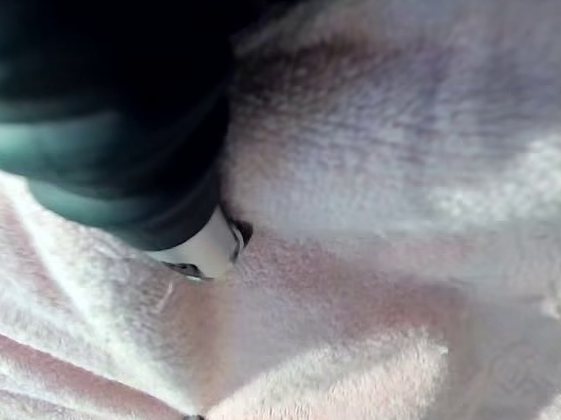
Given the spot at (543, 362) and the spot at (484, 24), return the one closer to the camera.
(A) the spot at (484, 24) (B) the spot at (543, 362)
A

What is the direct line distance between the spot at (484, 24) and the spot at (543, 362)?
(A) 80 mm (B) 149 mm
B

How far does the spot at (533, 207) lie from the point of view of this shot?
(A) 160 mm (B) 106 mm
B

